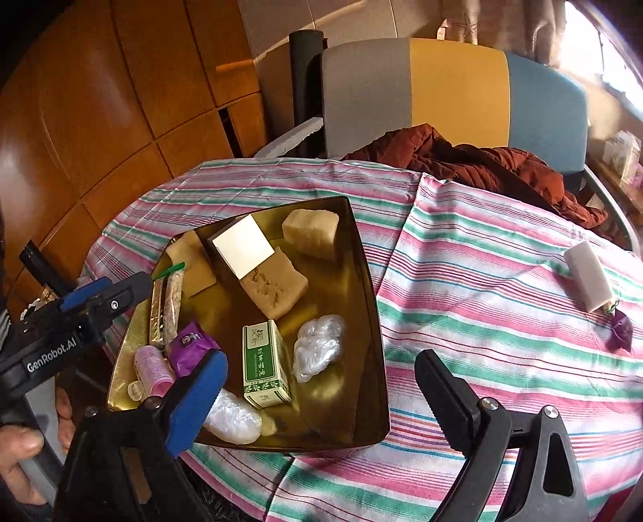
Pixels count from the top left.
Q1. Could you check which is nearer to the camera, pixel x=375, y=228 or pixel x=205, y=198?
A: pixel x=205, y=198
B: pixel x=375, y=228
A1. B: pixel x=375, y=228

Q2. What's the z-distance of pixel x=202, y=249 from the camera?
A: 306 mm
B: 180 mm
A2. A: 306 mm

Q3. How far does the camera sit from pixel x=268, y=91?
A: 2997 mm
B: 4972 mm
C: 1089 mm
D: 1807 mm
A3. C: 1089 mm

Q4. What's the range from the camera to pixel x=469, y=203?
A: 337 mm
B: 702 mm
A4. A: 337 mm

